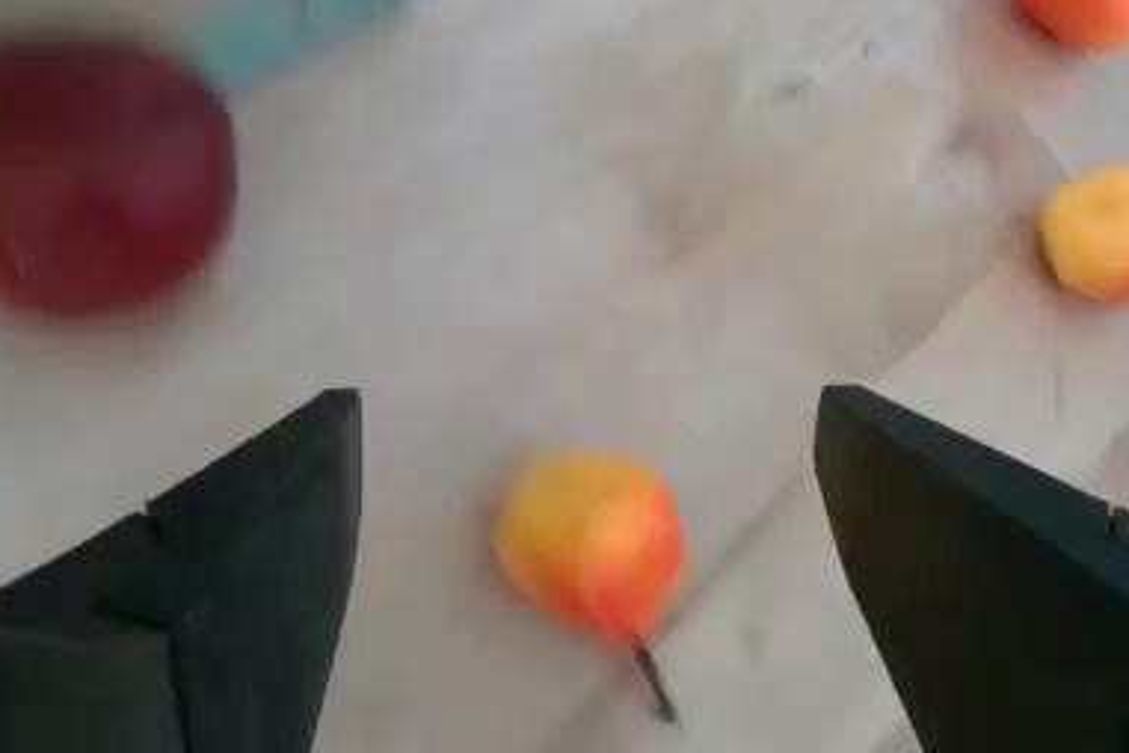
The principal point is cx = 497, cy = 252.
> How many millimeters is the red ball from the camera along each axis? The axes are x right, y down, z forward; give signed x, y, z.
(-57, -10, 127)
